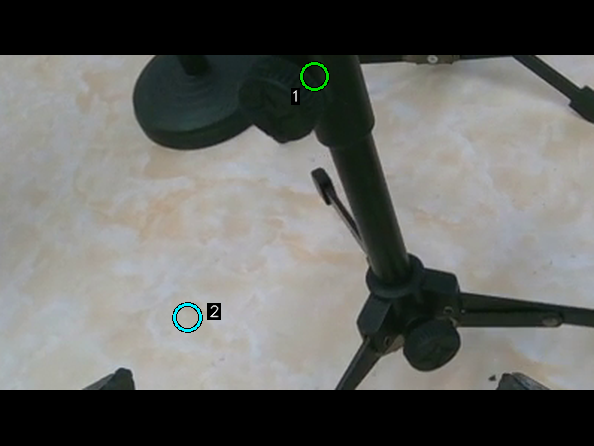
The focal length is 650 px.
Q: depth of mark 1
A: Approx. 0.170 m.
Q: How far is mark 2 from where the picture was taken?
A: Approx. 0.370 m.
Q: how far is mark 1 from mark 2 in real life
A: Approx. 0.230 m.
